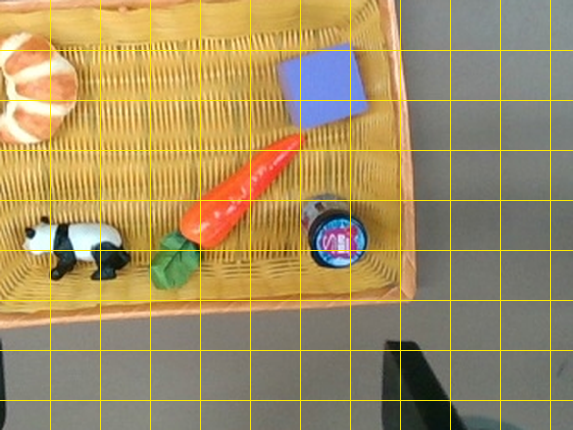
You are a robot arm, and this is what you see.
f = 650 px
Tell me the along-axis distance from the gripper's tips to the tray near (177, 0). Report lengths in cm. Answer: 40.1cm
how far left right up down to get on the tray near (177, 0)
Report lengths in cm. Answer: 3.8cm to the left and 14.3cm up
